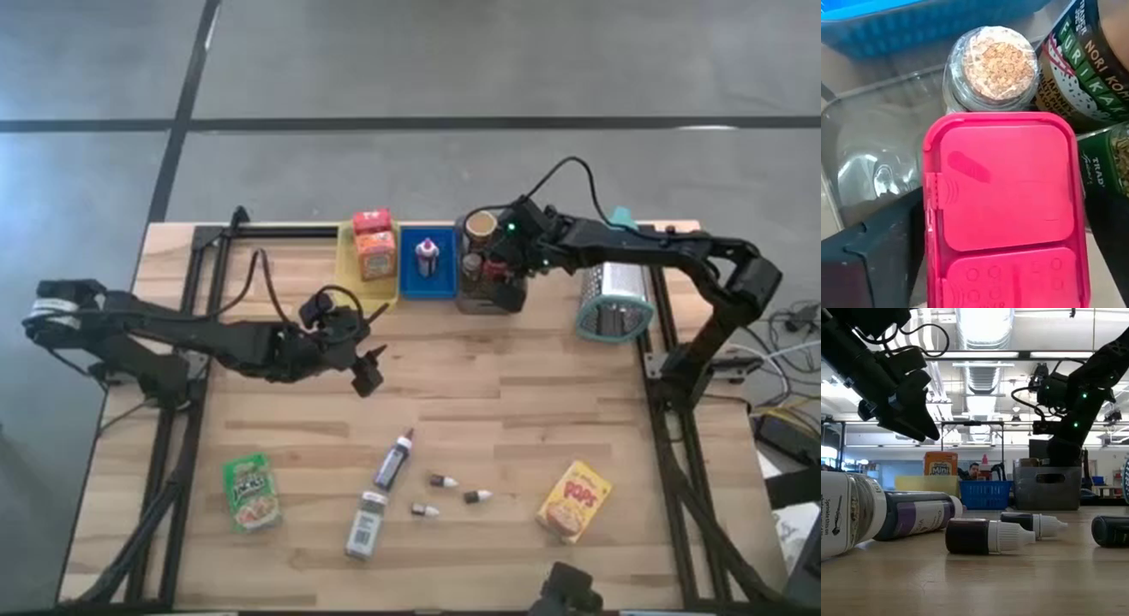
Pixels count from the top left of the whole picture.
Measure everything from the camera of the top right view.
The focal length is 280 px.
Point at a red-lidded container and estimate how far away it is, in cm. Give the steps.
Position in the image: (1005, 205)
Opposite edges: (925, 214), (1082, 207)
Apparent span = sqrt((1082 - 925)^2 + (214 - 207)^2) = 157 px
Physical span ≈ 4.6 cm
Distance = focal length * physical span / apparent span = 280 * 4.6 / 157 = 8.2 cm
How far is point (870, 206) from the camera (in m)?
0.151
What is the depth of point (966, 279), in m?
0.074
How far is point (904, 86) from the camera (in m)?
0.163
